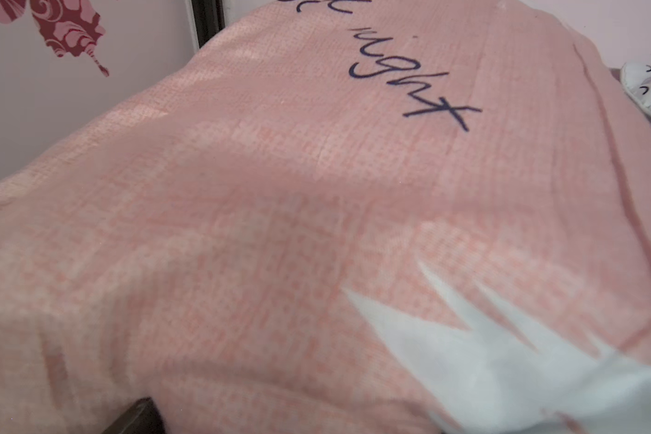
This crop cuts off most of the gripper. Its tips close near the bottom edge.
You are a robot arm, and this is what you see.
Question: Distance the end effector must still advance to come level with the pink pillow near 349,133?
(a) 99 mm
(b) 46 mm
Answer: (b)

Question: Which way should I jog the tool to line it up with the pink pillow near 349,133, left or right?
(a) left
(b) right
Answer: (b)

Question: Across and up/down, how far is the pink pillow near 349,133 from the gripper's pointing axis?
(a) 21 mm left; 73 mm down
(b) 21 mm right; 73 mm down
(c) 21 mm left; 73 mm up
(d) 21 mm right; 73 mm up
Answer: (d)

